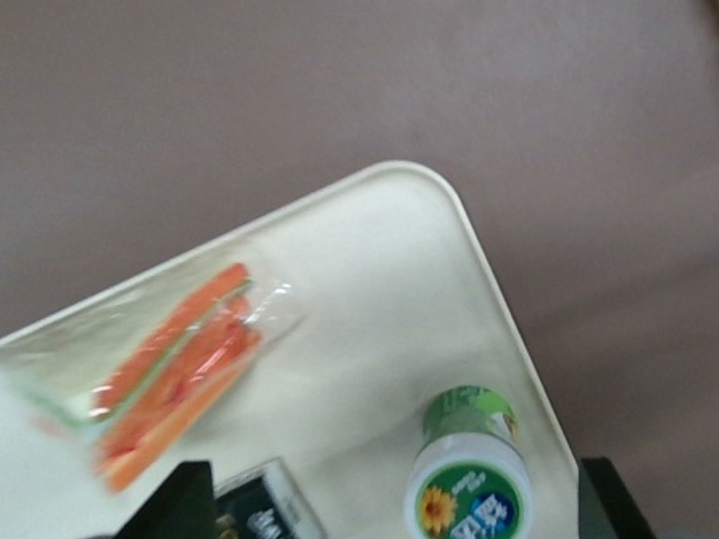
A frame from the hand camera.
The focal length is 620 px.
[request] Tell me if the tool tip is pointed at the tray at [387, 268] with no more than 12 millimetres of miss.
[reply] No.
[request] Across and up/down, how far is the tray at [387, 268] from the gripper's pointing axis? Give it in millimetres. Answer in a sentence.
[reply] In the gripper's frame, pointing the fingers straight at the tray at [387, 268] calls for a shift of 19 millimetres left and 22 millimetres up.
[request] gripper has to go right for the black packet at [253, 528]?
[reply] No.
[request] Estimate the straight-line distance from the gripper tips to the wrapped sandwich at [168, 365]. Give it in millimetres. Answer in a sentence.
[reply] The wrapped sandwich at [168, 365] is located 168 millimetres from the end effector's fingertips.
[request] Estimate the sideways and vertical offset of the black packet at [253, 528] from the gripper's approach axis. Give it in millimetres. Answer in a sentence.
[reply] Aligning the claw with the black packet at [253, 528] in the gripper's own frame takes 90 millimetres left and 115 millimetres down.
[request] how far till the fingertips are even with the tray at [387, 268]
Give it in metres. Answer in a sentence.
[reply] To be level with the tray at [387, 268], the gripper must still advance 0.177 metres.
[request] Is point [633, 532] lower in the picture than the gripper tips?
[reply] Yes.
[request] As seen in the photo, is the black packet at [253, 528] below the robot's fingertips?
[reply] Yes.
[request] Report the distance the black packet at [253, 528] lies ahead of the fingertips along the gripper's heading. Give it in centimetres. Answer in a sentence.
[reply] The black packet at [253, 528] lies ahead of the gripper tips, along the gripper axis, by 15.9 centimetres.
